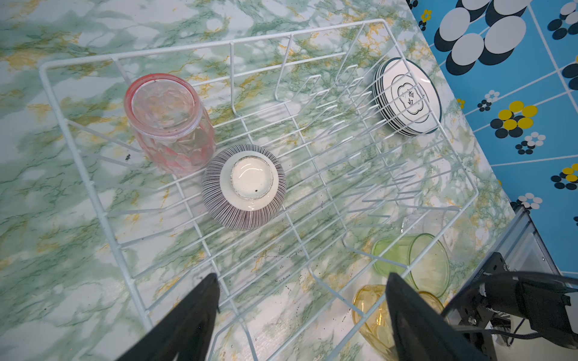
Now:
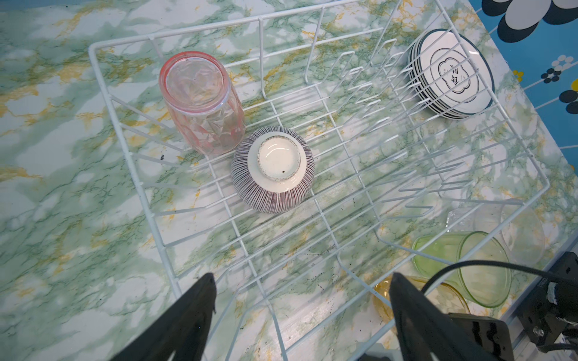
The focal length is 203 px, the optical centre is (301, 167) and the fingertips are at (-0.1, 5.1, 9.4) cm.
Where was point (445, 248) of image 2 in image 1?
[399, 249]
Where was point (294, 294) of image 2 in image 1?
[262, 295]
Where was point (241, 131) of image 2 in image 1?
[212, 148]
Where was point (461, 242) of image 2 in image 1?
[411, 243]
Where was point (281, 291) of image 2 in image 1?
[249, 293]
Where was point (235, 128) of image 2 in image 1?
[206, 146]
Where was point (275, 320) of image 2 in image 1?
[244, 323]
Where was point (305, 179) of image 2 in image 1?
[277, 196]
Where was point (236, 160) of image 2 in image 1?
[207, 179]
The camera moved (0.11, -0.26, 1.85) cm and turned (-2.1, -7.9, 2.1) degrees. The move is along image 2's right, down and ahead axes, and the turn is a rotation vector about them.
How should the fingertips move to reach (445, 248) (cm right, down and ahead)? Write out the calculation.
Same point in image 1: (399, 249)
Lens distortion: small
With the camera's turn undone = (399, 249) rotated by (2.1, 7.9, -2.1) degrees = (438, 242)
Parallax in x = 438 − 445 = -7 px, too small to triangulate
Depth ≈ 27.1 cm
Right of the camera ≈ 19.2 cm
Down from the camera ≈ 10.3 cm
From the fingertips = (right, down, depth) − fingertips = (19.2, 10.3, 27.1) − (-0.1, 5.1, 9.4) = (19.3, 5.2, 17.7) cm
Is that point where the fingertips would close? no
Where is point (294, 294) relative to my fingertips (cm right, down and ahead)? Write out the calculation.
Same point in image 1: (262, 295)
Lens distortion: small
With the camera's turn undone = (262, 295) rotated by (2.1, 7.9, -2.1) degrees = (295, 284)
Parallax in y = 284 − 294 = -10 px
Pixels from centre = 284 − 167 = 117 px
Depth = (focal length × move down − pixels from centre × move ahead) ÷ parallax = (203 × (-0.26) − 117 × 1.85) ÷ (-10) = (-52.78 − 216.45) ÷ (-10) = -269.23 ÷ (-10) = 26.9 cm
Right of the camera ≈ -0.9 cm
Down from the camera ≈ 15.8 cm
From the fingertips = (right, down, depth) − fingertips = (-0.9, 15.8, 26.9) − (-0.1, 5.1, 9.4) = (-0.8, 10.7, 17.5) cm
Is that point where the fingertips would close? no
